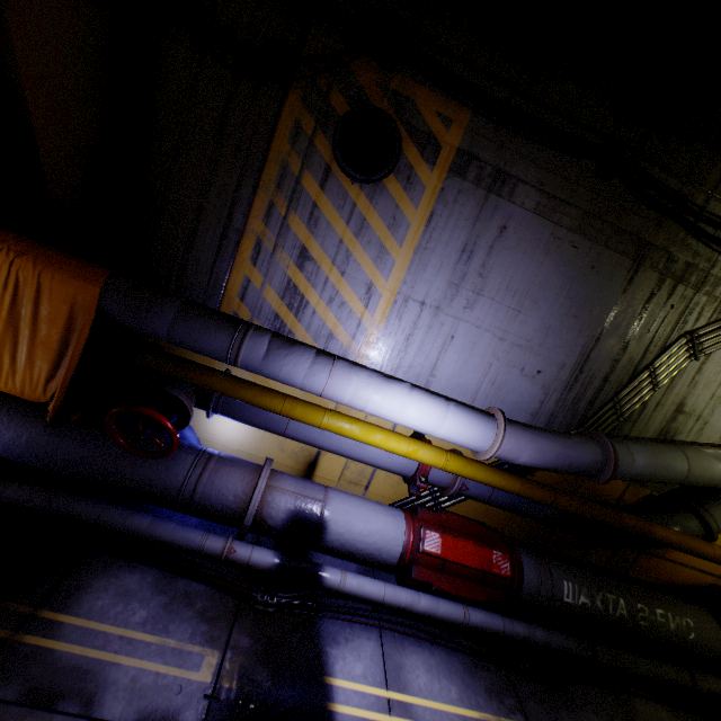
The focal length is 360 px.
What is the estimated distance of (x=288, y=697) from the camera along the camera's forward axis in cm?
292

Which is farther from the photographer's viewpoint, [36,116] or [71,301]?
[36,116]

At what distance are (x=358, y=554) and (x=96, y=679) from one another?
250cm

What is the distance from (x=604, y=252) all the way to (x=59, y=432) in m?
6.86

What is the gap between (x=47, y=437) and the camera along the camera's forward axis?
3.71m

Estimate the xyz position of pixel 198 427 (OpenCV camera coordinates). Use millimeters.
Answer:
(-2275, 943, 5074)

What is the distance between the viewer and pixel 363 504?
4449mm

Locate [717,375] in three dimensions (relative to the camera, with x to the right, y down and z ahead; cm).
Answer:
(532, 23, 538)

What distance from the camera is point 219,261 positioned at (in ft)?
15.0

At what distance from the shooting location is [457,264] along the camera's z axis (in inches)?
187

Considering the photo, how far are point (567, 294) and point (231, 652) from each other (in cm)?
552

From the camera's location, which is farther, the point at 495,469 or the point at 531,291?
the point at 531,291

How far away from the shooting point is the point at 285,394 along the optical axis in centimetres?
401

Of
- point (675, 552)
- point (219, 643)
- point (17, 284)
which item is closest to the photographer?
point (219, 643)

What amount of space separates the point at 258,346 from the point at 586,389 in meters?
4.69

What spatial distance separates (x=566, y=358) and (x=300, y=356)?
3851 millimetres

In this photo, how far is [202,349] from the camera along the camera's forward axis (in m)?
3.64

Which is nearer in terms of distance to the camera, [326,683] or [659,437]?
[326,683]

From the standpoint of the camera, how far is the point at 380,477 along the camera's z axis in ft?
17.9

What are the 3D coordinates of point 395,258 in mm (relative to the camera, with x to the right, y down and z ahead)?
(461, -1326, 4688)

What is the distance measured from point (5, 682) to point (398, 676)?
9.94ft

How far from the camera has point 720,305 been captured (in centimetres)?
512

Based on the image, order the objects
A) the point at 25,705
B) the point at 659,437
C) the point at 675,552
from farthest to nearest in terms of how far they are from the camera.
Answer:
the point at 675,552 > the point at 659,437 > the point at 25,705
